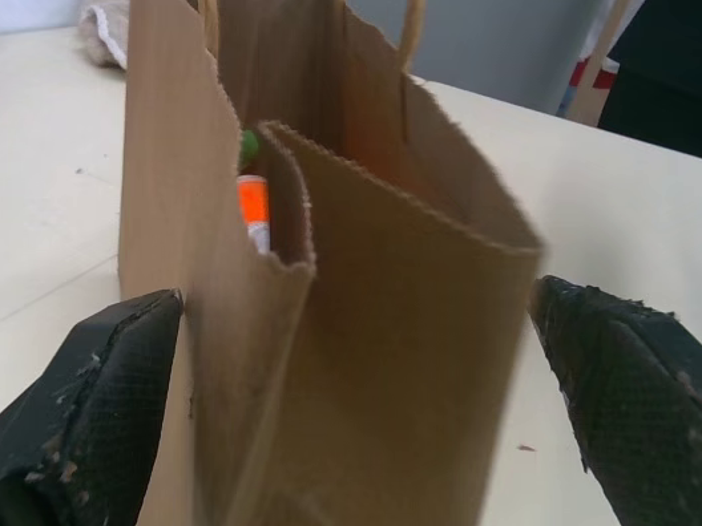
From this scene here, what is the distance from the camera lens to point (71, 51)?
541mm

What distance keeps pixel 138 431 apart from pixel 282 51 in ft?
0.514

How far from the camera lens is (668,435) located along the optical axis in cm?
6.8

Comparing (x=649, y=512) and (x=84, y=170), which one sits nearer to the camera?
(x=649, y=512)

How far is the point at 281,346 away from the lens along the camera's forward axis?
6.7 centimetres

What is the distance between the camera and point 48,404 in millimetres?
59

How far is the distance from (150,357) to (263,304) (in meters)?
0.027

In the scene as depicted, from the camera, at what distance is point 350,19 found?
0.564 ft

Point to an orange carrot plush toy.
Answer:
(250,211)

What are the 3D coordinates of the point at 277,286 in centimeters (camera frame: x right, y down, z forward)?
(-0.9, 0.3, 6.3)

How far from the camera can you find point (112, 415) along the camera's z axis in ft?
0.215

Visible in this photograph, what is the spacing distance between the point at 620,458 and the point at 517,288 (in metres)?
0.028

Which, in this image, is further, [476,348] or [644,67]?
[644,67]

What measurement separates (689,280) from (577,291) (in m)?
0.338

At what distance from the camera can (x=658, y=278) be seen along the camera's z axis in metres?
0.365

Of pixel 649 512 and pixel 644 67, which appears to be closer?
pixel 649 512

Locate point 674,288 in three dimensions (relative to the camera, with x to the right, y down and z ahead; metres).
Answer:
(0.214, 0.017, 0.357)

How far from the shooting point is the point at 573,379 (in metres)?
0.088
